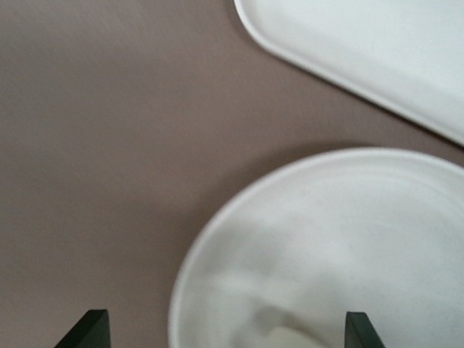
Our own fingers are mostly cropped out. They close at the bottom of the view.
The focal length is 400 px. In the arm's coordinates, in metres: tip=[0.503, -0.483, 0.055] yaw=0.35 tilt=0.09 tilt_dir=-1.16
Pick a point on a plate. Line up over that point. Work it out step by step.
Plate: at (395, 235)
Where the gripper would land: (231, 291)
Offset right in the image ≈ 0.087 m
Offset up in the image ≈ 0.025 m
Image right, in the arm's axes = (cos(yaw), sin(yaw)) = (cos(0.35), sin(0.35)) = (0.939, 0.343)
Image up, in the arm's axes = (-sin(yaw), cos(yaw)) = (-0.343, 0.939)
Move = offset right × image right + offset up × image up = 0.087 × (0.939, 0.343) + 0.025 × (-0.343, 0.939) = (0.073, 0.053) m
Target = tip + move = (0.503, -0.483) + (0.073, 0.053) = (0.576, -0.430) m
Distance to move = √(0.073² + 0.053²) = 0.090 m
Already lined up (within 0.02 m)? 0.090 ≥ 0.02, so no
